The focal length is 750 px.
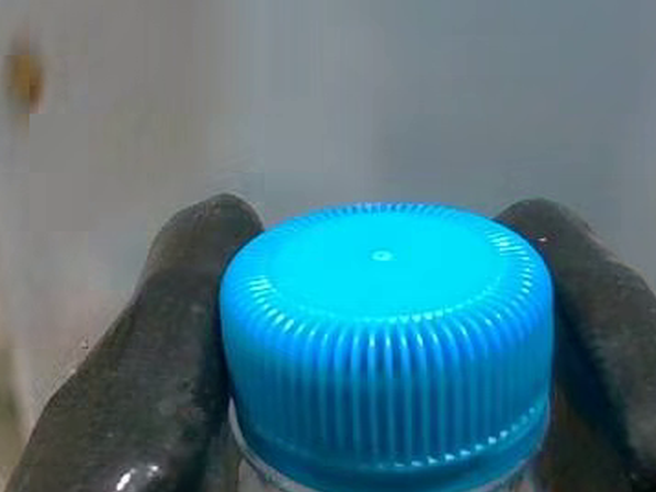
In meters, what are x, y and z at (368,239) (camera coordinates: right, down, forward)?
(0.004, -0.001, 0.076)

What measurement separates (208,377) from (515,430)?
2.7cm

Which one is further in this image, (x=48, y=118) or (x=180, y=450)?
(x=48, y=118)

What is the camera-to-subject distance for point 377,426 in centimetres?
6.2

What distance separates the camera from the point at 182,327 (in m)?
0.07

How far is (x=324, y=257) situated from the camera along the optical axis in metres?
0.07

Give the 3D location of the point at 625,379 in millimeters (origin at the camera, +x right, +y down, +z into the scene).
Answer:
(25, 11, 62)

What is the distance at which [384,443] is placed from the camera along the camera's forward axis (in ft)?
0.20

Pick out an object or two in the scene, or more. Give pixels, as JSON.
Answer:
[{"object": "blue-capped water bottle", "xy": [384, 331]}]

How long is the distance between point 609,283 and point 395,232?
0.02 metres

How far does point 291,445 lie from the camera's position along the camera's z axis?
6.5cm

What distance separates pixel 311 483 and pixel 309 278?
0.02m

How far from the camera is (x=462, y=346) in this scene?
0.202 feet

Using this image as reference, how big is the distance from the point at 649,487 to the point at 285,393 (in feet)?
0.10

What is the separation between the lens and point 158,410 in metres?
0.06

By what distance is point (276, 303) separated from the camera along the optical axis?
67 millimetres
